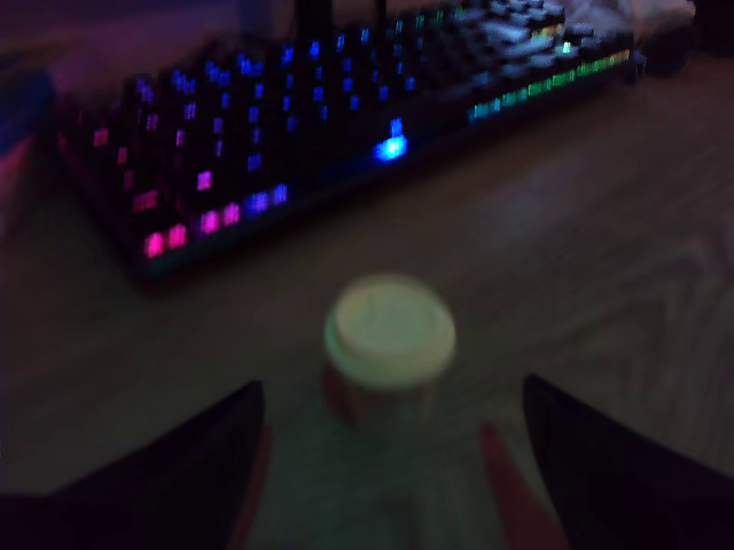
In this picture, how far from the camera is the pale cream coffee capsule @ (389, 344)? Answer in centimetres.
13.5
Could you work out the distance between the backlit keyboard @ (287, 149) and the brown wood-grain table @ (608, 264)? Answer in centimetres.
15.0
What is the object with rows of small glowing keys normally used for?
It is normally used for typing and entering commands into a computer.
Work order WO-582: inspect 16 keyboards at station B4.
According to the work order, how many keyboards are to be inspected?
16 keyboards
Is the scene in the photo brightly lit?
No, it is dim.
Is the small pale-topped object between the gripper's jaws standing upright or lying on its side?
It is standing upright.
